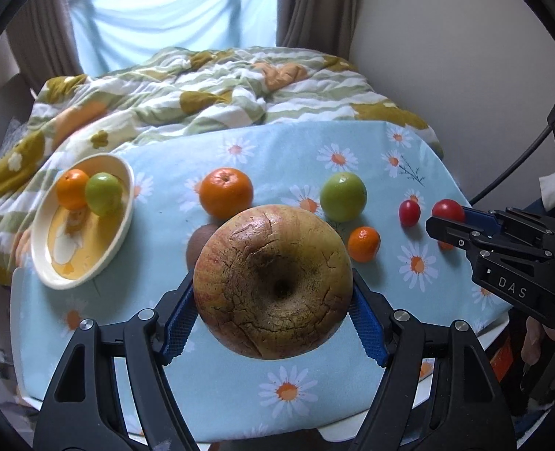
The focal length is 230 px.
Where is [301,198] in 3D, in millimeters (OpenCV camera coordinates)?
(29, -33, 270)

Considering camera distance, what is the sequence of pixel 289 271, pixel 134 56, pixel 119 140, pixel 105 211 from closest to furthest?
1. pixel 289 271
2. pixel 105 211
3. pixel 119 140
4. pixel 134 56

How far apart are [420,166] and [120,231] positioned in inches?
17.09

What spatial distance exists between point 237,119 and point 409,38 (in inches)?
33.24

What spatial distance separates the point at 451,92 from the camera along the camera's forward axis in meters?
0.519

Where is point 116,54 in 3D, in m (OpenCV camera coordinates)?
(-1.021, -1.060, 0.828)

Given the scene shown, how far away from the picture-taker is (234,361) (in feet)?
0.586

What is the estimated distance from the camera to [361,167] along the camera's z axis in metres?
0.303

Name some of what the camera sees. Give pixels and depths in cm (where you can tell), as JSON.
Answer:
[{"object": "plate", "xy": [42, 243]}, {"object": "apple", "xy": [272, 280], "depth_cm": 8.2}]

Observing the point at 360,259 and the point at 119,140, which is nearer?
the point at 360,259

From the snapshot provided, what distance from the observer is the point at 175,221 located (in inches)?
9.57

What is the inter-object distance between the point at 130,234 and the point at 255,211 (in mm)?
217

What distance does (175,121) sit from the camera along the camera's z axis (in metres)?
0.602

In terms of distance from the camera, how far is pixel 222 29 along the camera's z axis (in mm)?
963

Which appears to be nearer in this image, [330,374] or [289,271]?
[289,271]

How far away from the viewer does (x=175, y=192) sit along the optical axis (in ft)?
0.858

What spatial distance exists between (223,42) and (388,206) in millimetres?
1439

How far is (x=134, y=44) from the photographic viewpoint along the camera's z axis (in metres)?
0.829
